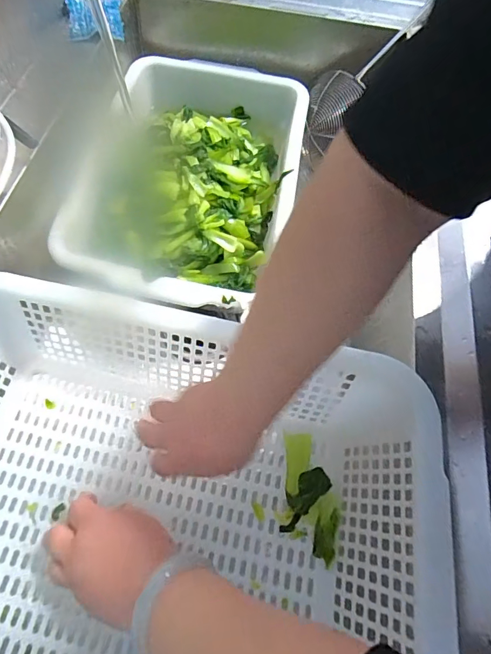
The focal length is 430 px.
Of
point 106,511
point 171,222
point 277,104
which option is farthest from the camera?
point 277,104

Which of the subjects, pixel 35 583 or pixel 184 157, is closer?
pixel 35 583

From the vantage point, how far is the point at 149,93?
28.34 inches

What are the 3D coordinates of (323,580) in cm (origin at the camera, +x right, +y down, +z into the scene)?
(6.5, 21.6, 43.2)

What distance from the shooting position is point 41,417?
18.22 inches

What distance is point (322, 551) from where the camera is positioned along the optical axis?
43.4 centimetres

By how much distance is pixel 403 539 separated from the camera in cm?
36.5

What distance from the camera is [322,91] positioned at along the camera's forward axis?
0.659 meters

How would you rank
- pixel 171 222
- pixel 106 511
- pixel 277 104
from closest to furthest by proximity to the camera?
pixel 106 511
pixel 171 222
pixel 277 104

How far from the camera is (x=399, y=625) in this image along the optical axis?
1.150ft

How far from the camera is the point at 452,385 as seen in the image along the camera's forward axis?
0.390 metres

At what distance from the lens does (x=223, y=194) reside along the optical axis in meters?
0.591

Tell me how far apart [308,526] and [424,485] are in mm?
131

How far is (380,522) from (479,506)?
80 millimetres

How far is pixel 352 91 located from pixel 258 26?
0.193 meters

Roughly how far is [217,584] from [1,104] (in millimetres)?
557

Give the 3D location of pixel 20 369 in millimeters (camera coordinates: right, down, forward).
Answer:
(-251, 40, 468)

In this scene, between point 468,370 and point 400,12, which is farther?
point 400,12

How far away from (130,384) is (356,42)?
632 mm

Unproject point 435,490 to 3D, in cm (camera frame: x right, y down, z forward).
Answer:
(13.9, 11.6, 36.0)

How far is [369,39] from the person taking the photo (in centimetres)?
63.4

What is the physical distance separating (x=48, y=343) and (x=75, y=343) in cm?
3.7

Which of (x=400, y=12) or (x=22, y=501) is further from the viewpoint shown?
(x=400, y=12)
